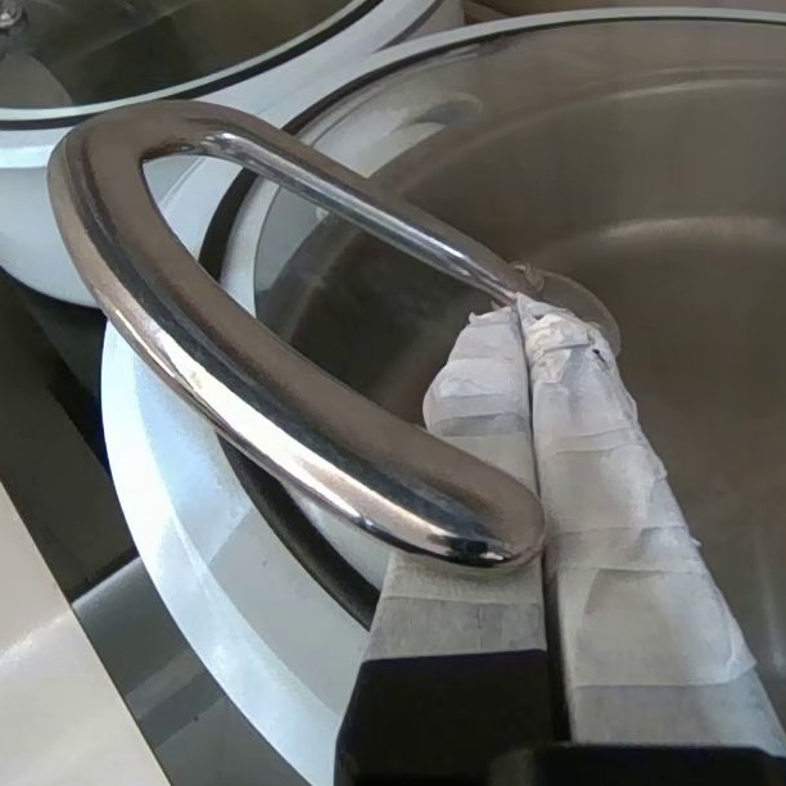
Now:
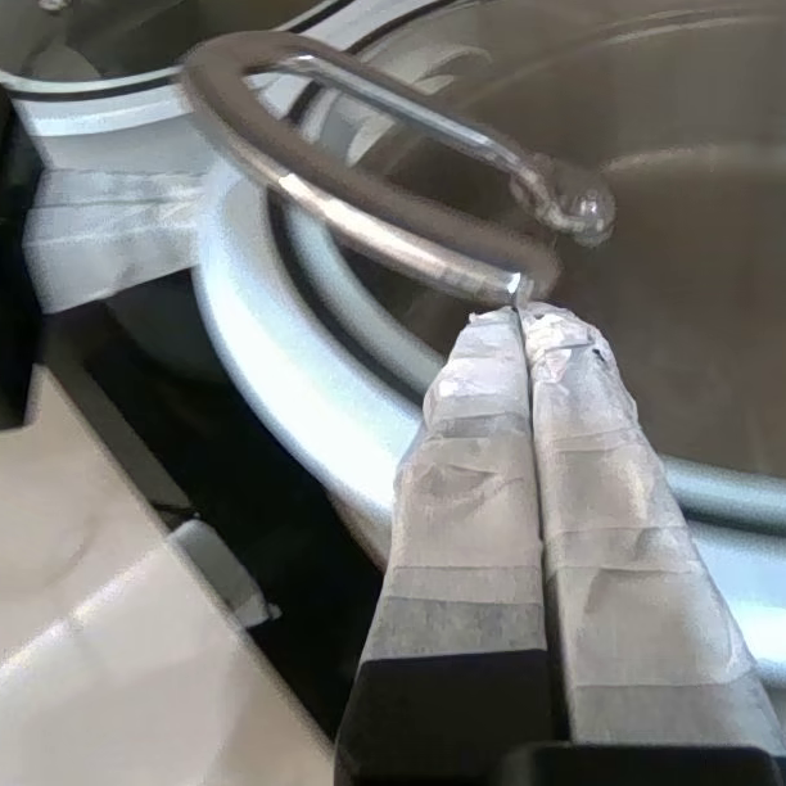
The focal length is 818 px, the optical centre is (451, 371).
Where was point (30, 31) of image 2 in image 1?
out of view
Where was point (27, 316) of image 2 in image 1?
moved
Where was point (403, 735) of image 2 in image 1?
on the gripper
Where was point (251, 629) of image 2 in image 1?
[174, 760]
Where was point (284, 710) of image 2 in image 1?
out of view
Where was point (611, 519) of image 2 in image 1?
on the gripper
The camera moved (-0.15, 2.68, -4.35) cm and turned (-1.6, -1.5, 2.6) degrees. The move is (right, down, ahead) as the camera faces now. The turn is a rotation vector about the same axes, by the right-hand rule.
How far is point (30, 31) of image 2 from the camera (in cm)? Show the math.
Match in image 1: out of view, so can't triangulate
Estimated depth ~ 50.9 cm
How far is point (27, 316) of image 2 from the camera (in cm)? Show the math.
Match in image 1: it moved, so can't triangulate
Estimated depth ~ 25.6 cm
